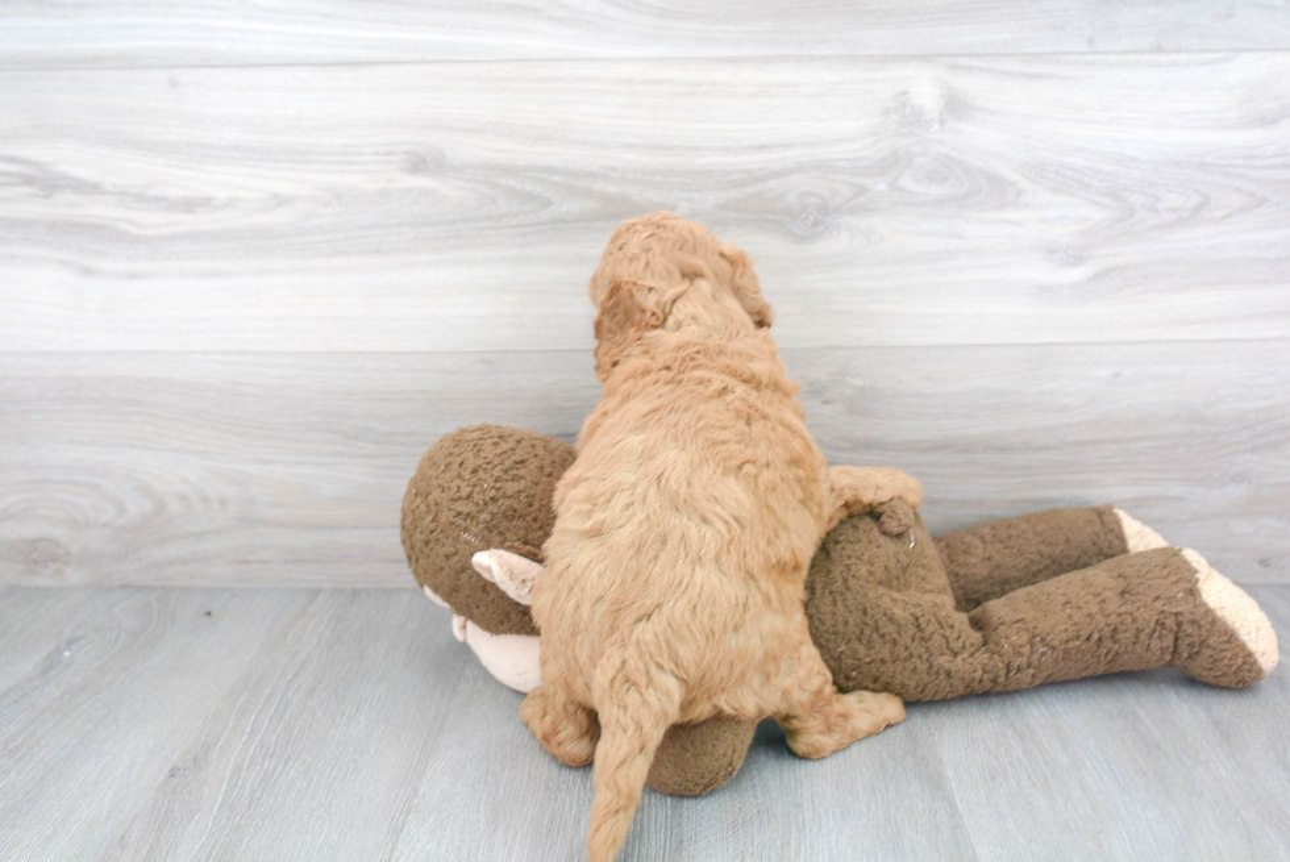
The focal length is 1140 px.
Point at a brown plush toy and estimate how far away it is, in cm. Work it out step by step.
Position in the image: (857, 596)
Edge pixels: (403, 544), (1272, 636)
Size in pixels = √((1272 − 403)² + (636 − 544)²) = 874 px
True size ≈ 53.0 cm
Distance = focal length × true size ÷ size in pixels = 1140 × 53.0 ÷ 874 = 69.1 cm
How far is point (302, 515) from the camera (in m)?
0.871
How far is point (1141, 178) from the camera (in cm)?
76.5
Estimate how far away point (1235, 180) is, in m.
0.763
